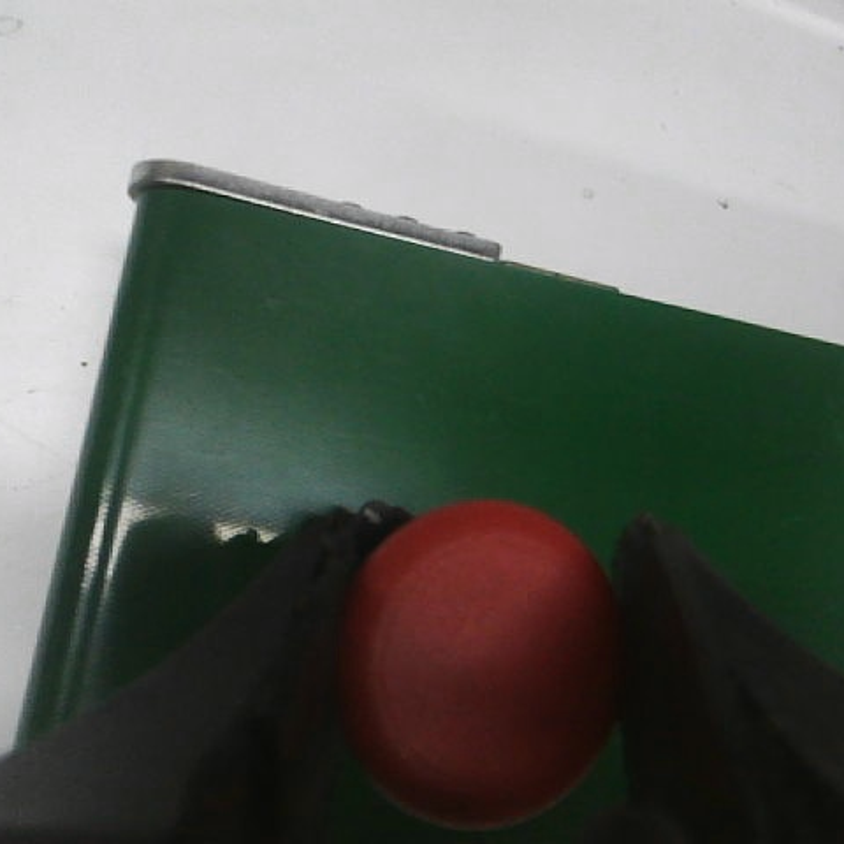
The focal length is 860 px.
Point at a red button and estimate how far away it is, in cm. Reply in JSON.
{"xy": [479, 642], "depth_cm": 11.0}
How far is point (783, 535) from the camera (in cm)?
21.7
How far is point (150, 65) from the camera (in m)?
0.254
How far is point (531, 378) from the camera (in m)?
0.201
